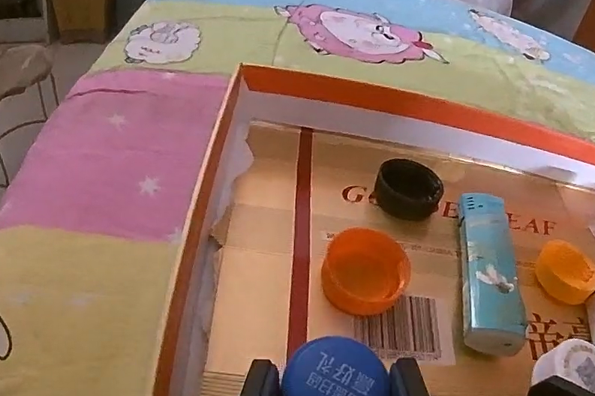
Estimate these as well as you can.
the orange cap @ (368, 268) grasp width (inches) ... 1.2
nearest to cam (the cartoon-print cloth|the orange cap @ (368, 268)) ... cartoon-print cloth
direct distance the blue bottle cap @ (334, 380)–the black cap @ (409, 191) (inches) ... 4.4
